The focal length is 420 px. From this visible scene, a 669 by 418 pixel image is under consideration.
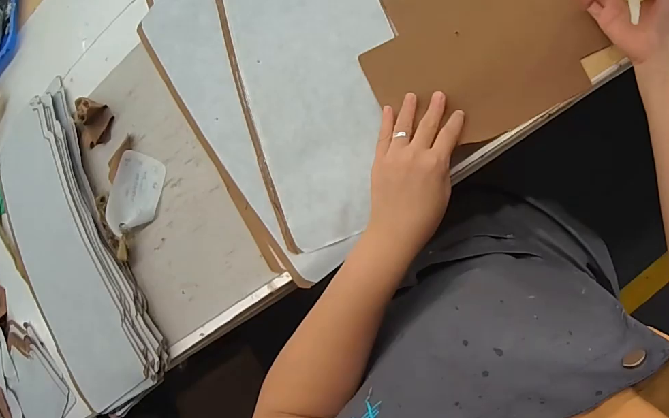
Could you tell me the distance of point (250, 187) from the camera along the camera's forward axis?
45.2 cm

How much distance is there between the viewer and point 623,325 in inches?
7.93

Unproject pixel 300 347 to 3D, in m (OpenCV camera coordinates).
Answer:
(-0.034, 0.119, 0.354)

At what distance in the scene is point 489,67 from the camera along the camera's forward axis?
37.7 centimetres

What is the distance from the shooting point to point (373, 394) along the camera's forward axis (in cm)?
24.7

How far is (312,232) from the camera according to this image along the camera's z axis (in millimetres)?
430

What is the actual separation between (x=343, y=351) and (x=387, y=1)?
1.143 ft

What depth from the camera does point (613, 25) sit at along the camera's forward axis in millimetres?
303

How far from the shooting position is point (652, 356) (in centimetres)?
16.8

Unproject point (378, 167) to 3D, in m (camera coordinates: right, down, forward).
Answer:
(0.039, -0.037, 0.373)

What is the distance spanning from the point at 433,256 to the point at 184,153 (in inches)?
12.27

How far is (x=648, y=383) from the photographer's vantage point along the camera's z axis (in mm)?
165

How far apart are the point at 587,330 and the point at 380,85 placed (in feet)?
0.992

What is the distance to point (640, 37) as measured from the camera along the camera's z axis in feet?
0.916

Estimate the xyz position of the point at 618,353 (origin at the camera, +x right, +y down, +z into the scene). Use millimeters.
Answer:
(156, 88, 190)
